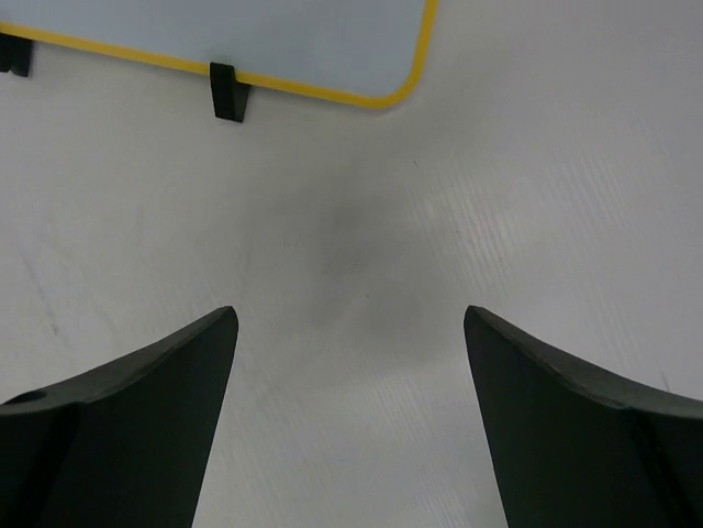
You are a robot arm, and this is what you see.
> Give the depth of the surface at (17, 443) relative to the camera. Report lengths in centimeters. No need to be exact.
5 centimeters
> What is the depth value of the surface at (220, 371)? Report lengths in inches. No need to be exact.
5 inches
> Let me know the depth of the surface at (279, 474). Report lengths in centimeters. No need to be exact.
29 centimeters
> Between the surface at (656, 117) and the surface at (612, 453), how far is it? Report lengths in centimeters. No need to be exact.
25 centimeters
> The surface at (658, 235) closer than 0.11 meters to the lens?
no
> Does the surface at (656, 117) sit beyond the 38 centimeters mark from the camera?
no
